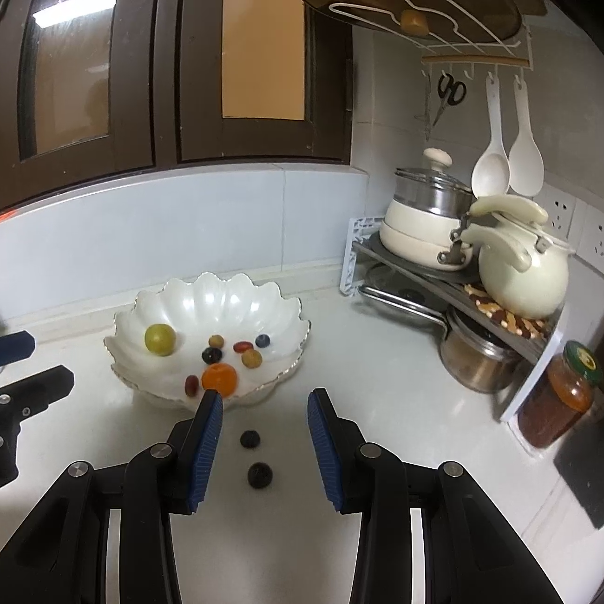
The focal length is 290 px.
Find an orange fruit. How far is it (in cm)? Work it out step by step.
Location: (220, 376)
Edge pixels: (204, 371), (236, 385)
Size in pixels = sqrt((236 - 204)^2 + (385 - 371)^2) = 35 px
Actual size ≈ 4.4 cm
Depth = focal length * actual size / size in pixels = 290 * 4.4 / 35 = 36.5 cm
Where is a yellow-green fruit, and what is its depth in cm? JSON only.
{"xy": [158, 336], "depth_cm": 39.3}
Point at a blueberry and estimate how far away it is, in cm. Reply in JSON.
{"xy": [259, 472], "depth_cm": 25.7}
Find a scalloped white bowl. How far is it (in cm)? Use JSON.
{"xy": [236, 309], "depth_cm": 48.9}
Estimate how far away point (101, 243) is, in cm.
41.2
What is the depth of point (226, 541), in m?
0.211
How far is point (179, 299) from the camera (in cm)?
48.1
